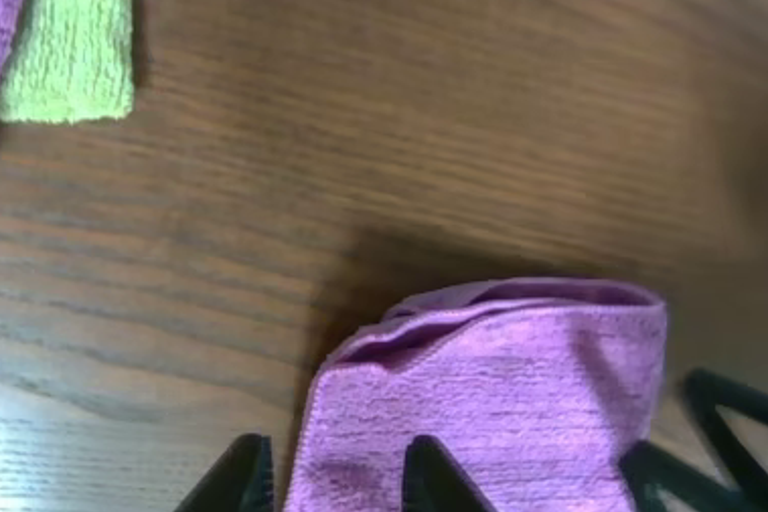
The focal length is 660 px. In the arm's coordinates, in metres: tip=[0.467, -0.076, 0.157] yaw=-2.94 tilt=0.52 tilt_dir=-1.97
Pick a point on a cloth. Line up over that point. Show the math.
Cloth: at (509, 367)
Going straight down, the gripper lands at: (196, 309)
Offset right in the picture ≈ 0.120 m
Offset up in the picture ≈ -0.024 m
Picture right, in the arm's axes = (cos(yaw), sin(yaw)) = (cos(-2.94), sin(-2.94)) = (-0.980, -0.200)
Picture up, in the arm's axes = (-sin(yaw), cos(yaw)) = (0.200, -0.980)
Move = offset right · picture right + offset up · picture up = 0.120 · (-0.980, -0.200) + (-0.024) · (0.200, -0.980) = (-0.122, 0.000) m
Target = tip + move = (0.467, -0.076) + (-0.122, 0.000) = (0.345, -0.076) m
Length of the move = √((-0.122)² + 0.000²) = 0.122 m
Lined up to begin with (within 0.02 m)? 0.122 ≥ 0.02, so no
